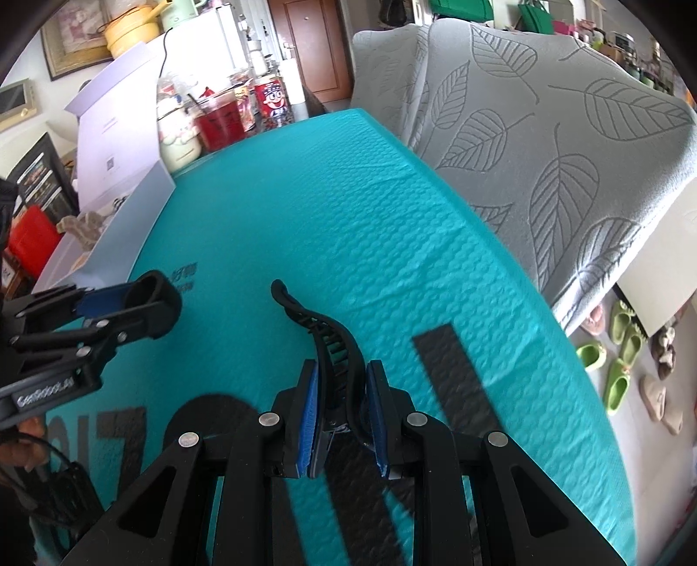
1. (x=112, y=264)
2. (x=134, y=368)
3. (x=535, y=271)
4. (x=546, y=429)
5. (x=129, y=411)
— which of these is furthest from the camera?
(x=535, y=271)

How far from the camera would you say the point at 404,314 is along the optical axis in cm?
14.5

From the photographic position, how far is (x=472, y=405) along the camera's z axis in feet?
0.353

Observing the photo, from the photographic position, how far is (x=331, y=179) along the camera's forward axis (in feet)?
0.778

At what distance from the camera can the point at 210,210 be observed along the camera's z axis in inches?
10.05

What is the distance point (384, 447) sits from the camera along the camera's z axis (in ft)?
0.213

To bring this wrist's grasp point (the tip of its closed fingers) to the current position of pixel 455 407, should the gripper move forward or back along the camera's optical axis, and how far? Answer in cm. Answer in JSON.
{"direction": "back", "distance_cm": 2.0}

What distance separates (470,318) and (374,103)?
2.452 ft

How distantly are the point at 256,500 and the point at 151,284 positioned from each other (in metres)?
0.162

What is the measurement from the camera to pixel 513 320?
4.90 inches

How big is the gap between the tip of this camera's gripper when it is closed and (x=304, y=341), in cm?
3.2

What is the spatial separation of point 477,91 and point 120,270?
501 mm

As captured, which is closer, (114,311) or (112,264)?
(114,311)

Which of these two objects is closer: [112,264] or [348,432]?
[348,432]

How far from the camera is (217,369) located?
0.146 meters

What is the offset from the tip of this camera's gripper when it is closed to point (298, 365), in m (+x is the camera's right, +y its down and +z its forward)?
(-0.025, 0.000, 0.011)

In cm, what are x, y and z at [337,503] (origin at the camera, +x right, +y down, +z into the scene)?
(-0.2, 9.2, 9.4)

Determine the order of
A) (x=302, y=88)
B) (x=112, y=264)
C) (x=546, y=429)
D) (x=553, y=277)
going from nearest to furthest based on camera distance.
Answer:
(x=546, y=429) → (x=112, y=264) → (x=553, y=277) → (x=302, y=88)

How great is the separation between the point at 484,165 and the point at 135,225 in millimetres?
444

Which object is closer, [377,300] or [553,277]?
[377,300]

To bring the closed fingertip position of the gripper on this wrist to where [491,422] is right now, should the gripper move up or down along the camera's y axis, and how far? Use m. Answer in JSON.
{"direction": "down", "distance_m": 0.021}

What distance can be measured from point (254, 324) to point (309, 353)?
0.043 meters

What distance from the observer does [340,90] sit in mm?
2954

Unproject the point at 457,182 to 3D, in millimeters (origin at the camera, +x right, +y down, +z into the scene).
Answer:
(165, -165, 336)

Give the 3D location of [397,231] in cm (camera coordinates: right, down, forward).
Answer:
(3.8, -4.6, 18.1)

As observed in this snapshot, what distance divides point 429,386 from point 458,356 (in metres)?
0.021

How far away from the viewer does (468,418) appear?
10.4 centimetres
